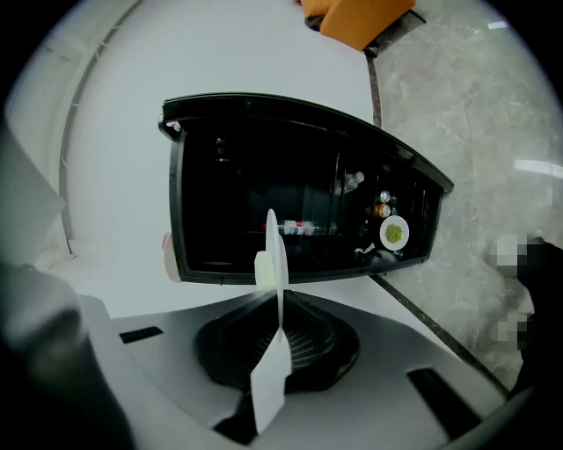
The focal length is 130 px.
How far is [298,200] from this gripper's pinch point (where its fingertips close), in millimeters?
506

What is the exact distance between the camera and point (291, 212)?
0.585 meters

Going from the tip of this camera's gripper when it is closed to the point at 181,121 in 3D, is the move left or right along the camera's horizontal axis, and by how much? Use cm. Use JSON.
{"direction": "left", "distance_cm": 19.3}

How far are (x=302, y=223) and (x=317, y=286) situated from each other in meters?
0.389

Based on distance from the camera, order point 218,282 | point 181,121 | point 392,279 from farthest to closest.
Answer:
point 392,279 → point 218,282 → point 181,121

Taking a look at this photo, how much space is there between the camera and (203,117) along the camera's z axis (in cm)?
18.9

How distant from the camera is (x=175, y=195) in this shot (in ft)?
0.738

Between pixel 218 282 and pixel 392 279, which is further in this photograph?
pixel 392 279

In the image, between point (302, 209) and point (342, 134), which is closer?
point (342, 134)

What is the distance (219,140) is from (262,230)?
39.2 cm

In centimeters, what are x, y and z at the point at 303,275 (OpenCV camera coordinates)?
(5.2, 12.5, 32.0)

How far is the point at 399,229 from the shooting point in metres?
0.450

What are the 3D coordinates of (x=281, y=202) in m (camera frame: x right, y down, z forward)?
(-0.005, -0.101, 0.569)

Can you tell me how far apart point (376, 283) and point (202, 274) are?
0.942 metres

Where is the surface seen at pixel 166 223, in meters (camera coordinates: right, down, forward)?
(-0.572, -0.011, 0.536)

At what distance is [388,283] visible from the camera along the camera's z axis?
2.304 ft

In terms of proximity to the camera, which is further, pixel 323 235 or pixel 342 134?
pixel 323 235

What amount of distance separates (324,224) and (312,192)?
16.2 centimetres

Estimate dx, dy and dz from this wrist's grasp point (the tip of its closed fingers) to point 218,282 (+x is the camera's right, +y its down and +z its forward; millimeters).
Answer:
(-144, 81, 176)

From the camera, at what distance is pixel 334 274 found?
0.339 metres

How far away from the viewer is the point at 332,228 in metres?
0.601

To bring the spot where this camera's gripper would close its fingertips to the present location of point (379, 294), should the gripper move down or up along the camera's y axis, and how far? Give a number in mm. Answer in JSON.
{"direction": "down", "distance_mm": 346}

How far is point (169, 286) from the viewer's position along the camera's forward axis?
0.550 m

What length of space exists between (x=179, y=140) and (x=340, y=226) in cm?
69.6

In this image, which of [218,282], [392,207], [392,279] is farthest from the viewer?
[392,279]

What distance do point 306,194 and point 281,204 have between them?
0.404 feet

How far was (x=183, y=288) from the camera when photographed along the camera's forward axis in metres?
0.562
